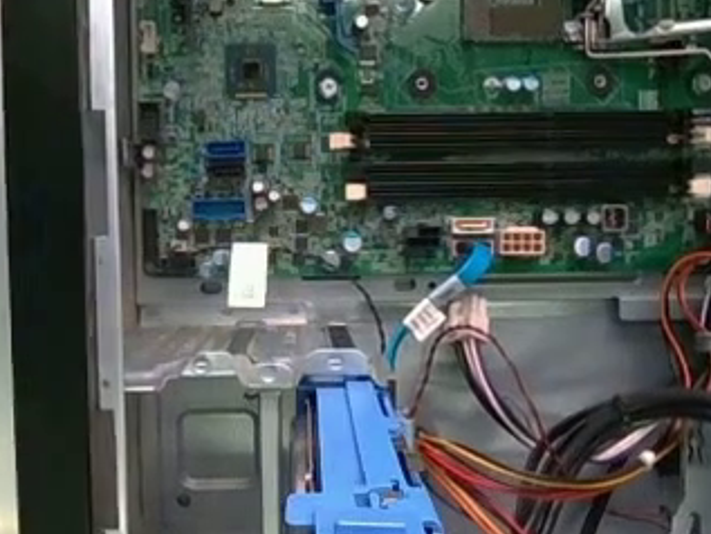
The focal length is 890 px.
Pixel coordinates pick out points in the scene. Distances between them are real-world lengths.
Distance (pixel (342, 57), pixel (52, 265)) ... 19.2 centimeters
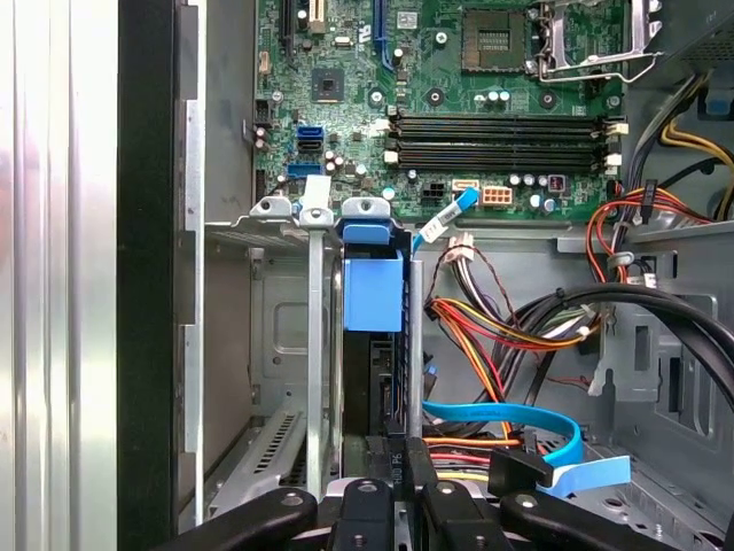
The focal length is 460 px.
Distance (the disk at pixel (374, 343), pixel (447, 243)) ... 15.9 centimeters
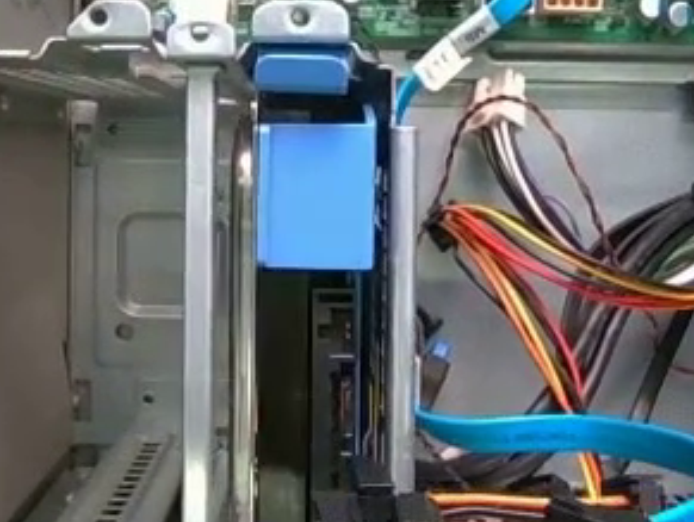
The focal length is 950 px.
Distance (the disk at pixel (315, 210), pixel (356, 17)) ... 15.1 centimeters
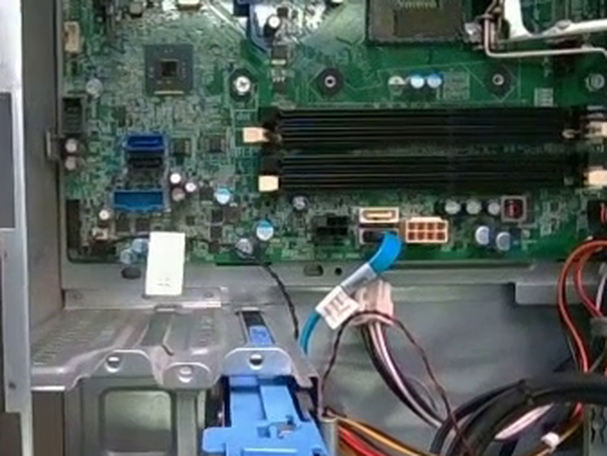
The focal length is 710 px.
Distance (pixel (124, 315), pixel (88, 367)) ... 11.2 centimeters
